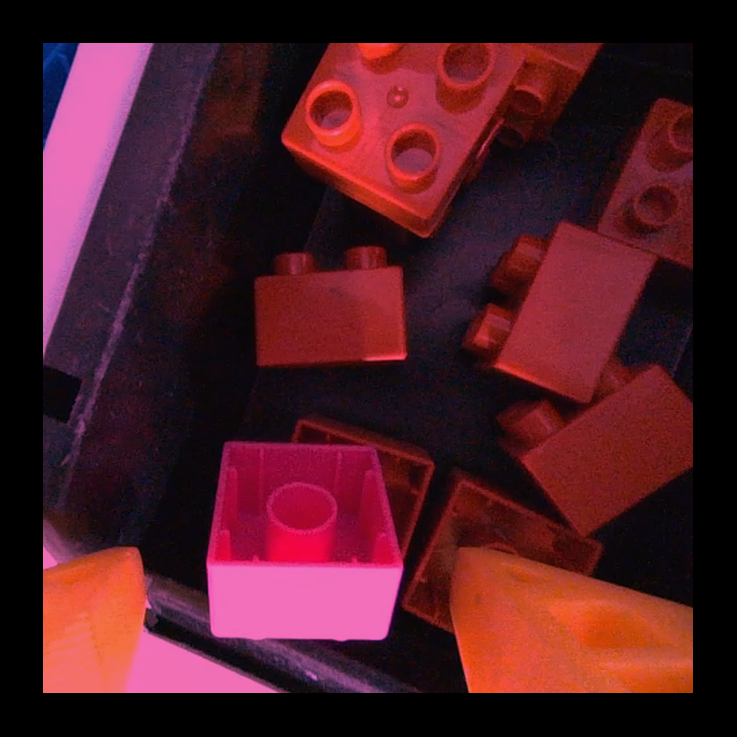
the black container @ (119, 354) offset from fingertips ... left: 0.025 m / up: 0.042 m / forward: 0.000 m
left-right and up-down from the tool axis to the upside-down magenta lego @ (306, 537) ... right: 0.001 m / up: 0.010 m
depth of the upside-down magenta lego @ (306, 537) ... 0.087 m
